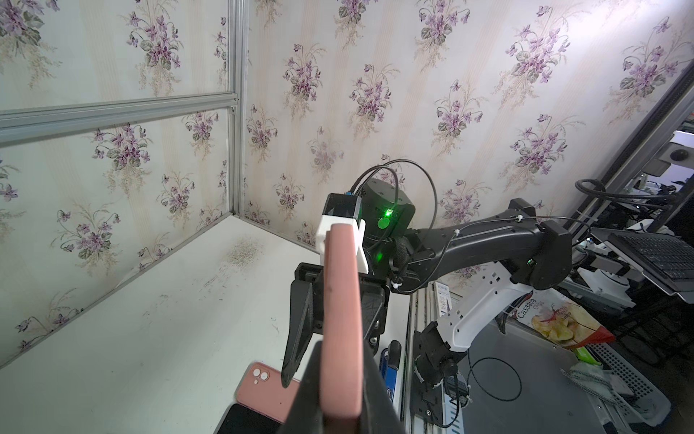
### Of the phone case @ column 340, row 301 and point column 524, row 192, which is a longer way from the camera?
Point column 524, row 192 is the farther one.

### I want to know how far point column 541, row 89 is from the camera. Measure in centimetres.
Roughly 57.3 cm from the viewpoint.

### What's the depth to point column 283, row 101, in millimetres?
Looks like 771 mm.

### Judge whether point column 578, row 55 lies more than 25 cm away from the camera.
yep

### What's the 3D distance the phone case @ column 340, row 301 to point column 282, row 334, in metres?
Around 0.601 m, point to point.

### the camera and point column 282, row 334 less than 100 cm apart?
yep

